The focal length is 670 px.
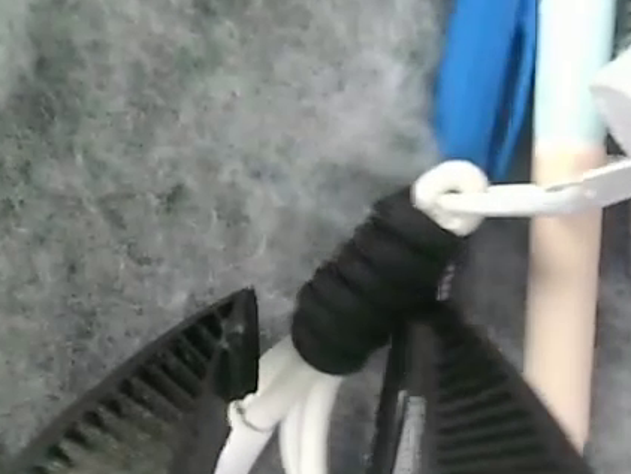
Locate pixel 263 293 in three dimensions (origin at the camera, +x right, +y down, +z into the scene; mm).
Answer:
(-11, 12, 145)

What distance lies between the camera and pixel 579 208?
4.39 inches

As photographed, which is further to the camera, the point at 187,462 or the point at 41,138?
the point at 41,138

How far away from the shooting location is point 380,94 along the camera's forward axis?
0.431ft

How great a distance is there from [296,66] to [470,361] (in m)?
0.07

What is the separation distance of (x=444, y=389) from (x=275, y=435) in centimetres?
5.8

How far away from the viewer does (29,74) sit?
0.14 m

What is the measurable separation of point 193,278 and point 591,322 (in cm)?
8.0

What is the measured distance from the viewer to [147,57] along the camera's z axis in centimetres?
13.7

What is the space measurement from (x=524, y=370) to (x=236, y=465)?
0.07 m

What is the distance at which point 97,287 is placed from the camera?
0.15m

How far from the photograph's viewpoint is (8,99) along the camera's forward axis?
144mm

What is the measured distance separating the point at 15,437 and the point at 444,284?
108 millimetres

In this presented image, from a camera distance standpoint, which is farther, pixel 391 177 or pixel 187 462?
pixel 391 177

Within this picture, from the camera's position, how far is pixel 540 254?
12.6 cm

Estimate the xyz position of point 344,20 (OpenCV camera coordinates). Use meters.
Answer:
(0.006, -0.042, 0.129)

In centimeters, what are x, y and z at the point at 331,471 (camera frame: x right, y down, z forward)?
(0.3, 5.2, 15.4)

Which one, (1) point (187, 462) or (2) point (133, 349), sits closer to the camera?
(1) point (187, 462)

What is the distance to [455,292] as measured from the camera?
0.14m

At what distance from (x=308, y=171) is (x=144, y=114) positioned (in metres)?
0.04

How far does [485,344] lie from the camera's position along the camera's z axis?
0.12 meters
